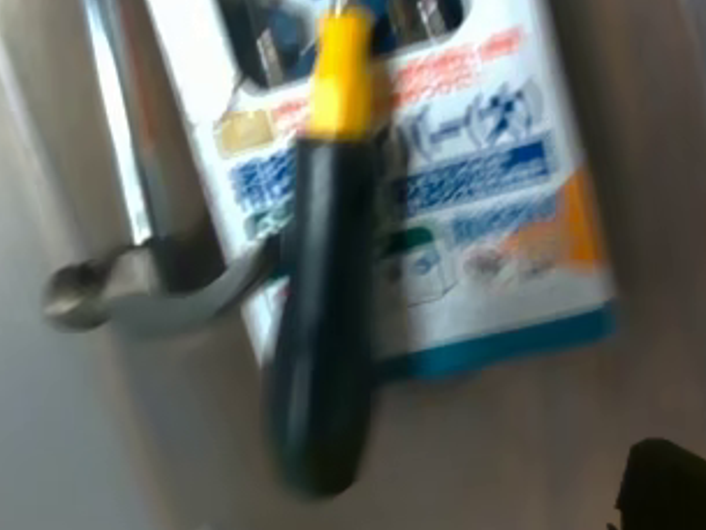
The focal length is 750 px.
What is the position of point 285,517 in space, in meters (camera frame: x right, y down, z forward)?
(-0.019, 0.070, 0.213)

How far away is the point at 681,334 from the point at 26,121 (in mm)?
173

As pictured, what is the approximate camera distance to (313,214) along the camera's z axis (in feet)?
0.489

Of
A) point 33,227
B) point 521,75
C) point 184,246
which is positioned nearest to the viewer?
point 521,75

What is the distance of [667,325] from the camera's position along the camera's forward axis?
0.195 m

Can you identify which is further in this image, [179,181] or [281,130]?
[179,181]

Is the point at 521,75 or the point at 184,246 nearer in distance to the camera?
the point at 521,75

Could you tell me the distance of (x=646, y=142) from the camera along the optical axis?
184 mm

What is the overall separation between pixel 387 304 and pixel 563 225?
0.039m

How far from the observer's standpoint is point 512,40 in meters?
0.148

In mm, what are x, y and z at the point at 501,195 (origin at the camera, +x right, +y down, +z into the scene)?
(29, -14, 155)

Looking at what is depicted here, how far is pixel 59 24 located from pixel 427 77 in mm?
96

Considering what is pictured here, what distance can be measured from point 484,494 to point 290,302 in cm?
9.1

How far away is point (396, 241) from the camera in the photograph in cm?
15.7

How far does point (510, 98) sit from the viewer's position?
15.1 cm

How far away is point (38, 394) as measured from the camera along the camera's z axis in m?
0.205

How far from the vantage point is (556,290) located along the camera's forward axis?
16.1 centimetres

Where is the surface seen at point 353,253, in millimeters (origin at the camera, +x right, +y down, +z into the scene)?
(-1, -2, 152)

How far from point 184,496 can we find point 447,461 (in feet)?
0.242

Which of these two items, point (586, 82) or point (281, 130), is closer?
point (281, 130)

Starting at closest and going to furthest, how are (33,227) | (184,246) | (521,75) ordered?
(521,75) → (184,246) → (33,227)

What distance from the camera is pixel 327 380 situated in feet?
0.509

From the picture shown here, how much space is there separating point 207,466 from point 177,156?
0.088m
